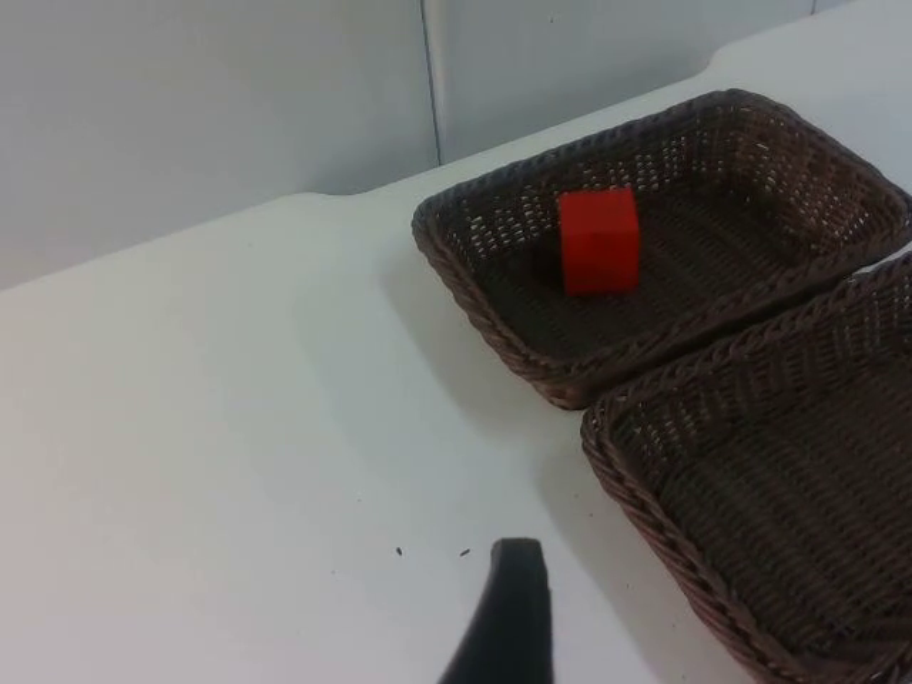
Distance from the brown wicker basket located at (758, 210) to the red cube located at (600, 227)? About 153 millimetres, straight-line.
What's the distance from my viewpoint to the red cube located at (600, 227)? The depth is 558 millimetres.
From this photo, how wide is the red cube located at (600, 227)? 49 millimetres
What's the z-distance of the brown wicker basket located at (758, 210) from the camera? I'd say 640 millimetres.
